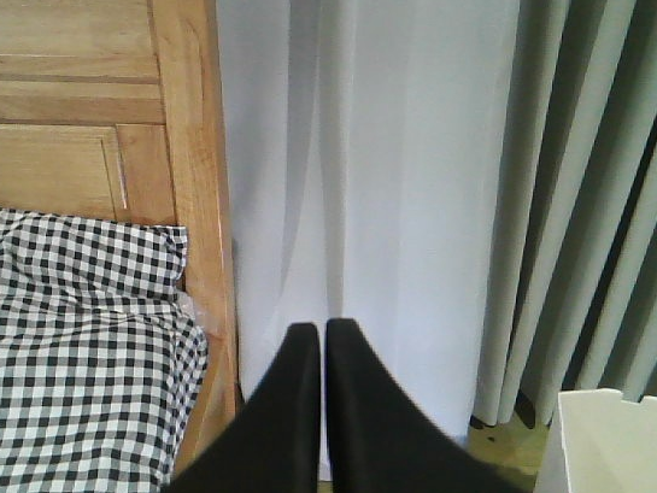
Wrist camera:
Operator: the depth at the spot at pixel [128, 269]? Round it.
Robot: 79cm.
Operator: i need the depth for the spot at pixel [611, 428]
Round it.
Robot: 78cm.
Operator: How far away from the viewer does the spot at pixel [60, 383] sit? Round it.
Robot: 63cm.
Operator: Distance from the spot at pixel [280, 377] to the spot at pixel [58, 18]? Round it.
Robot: 72cm.
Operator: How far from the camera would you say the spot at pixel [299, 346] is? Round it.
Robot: 11cm.
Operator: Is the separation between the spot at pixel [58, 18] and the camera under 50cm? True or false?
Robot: False.
